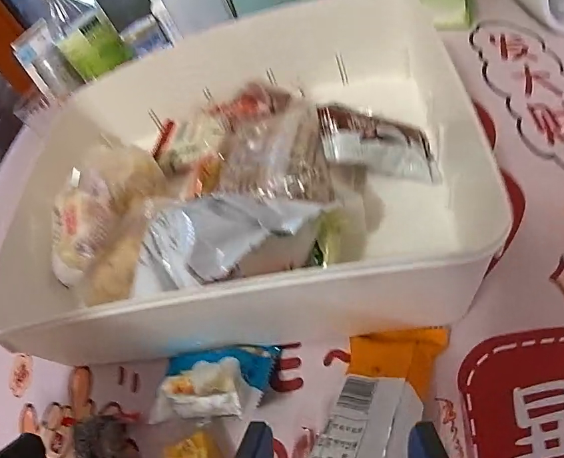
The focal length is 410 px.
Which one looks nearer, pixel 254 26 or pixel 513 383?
pixel 513 383

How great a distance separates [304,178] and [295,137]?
0.120 feet

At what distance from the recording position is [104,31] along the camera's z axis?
1.478 ft

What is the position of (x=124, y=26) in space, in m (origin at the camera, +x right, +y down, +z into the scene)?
(-0.222, -0.292, 0.491)

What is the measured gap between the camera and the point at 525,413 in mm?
161

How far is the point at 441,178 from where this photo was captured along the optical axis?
0.827 ft

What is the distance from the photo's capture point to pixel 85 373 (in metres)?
0.270

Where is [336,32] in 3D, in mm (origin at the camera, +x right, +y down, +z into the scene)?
(38, -162, 303)

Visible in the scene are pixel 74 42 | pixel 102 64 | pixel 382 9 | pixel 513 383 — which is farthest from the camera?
pixel 102 64

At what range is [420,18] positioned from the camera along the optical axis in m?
0.239

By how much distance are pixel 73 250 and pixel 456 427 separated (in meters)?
0.266

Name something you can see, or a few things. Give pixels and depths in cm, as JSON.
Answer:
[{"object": "white bin", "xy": [219, 328], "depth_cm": 19.5}, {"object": "blue-and-white packet", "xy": [212, 381], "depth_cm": 19.6}, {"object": "orange packet", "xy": [399, 361], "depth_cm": 18.8}, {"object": "small yellow packet", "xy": [189, 455], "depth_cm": 19.0}]

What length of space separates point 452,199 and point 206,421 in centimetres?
19.8

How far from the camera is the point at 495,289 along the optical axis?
0.666 ft

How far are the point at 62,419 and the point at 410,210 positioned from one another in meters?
0.294

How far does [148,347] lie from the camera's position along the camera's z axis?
0.222m

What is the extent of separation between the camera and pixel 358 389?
16.4cm

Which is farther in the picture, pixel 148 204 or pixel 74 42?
pixel 74 42
